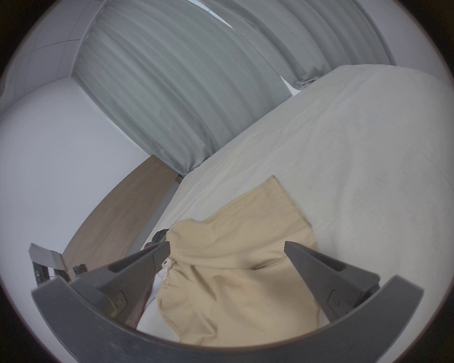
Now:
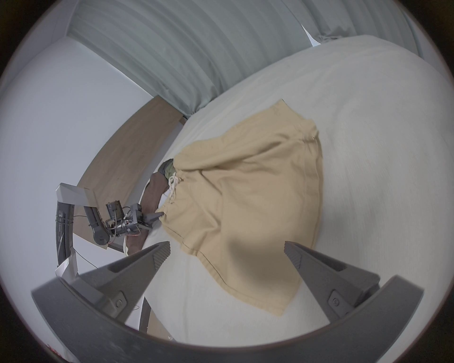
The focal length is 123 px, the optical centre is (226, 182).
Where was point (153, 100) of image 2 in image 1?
[149, 159]
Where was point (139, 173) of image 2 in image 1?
[134, 236]
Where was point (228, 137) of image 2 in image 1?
[220, 227]
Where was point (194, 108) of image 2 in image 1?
[189, 167]
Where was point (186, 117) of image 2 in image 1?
[182, 176]
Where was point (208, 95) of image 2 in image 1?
[201, 155]
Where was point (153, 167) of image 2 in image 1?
[148, 231]
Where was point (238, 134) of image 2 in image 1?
[230, 225]
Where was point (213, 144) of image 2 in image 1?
[204, 233]
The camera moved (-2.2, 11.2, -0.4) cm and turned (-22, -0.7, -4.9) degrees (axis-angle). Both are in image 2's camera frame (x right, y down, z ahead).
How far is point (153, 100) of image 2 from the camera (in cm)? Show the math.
Match in image 1: (149, 159)
Lens distortion: too large to triangulate
Depth by eye ≈ 103.7 cm
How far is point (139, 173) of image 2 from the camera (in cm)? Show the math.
Match in image 1: (134, 236)
Lens distortion: too large to triangulate
Depth by eye ≈ 87.3 cm
